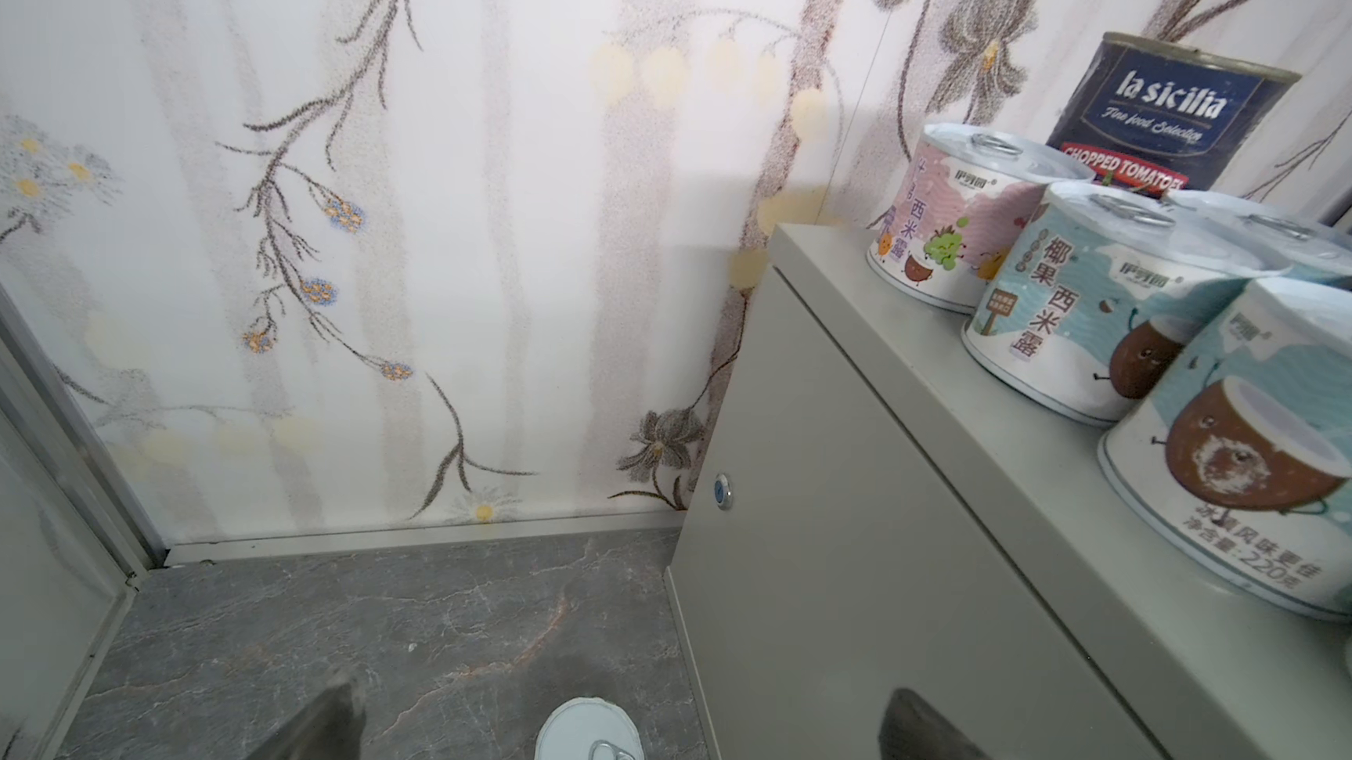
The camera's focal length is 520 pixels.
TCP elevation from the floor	35.7 cm
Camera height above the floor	45.5 cm
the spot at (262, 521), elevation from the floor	0.0 cm
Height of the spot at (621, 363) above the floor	17.3 cm
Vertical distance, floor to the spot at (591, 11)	42.5 cm
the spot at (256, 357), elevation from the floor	18.2 cm
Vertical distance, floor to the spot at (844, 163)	35.5 cm
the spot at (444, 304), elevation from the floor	22.9 cm
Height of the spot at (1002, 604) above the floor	31.6 cm
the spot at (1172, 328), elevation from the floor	39.0 cm
